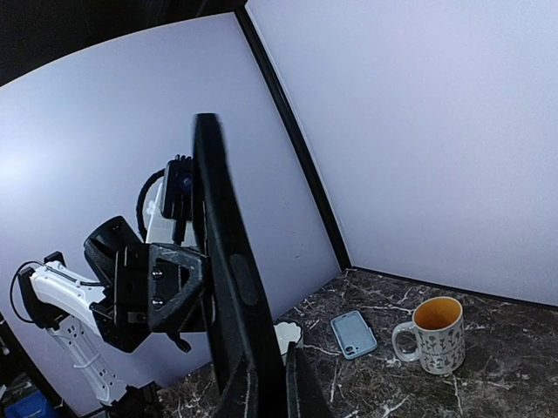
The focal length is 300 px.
**Question:** Estimate how far from the lens the spot at pixel (109, 83) is. I need it in cm.
**Answer:** ~67 centimetres

**Question:** Give the range difference of the spot at pixel (268, 79) relative to the spot at pixel (211, 293). I need it in cm.
**Answer:** ~71 centimetres

**Question:** Compute the norm of the vector from the spot at pixel (22, 328) to the spot at pixel (109, 83). I need it in cm.
**Answer:** ~70 centimetres

**Question:** Checking: how far is the spot at pixel (86, 209) from my camera right now, in cm?
**Answer:** ~66 centimetres

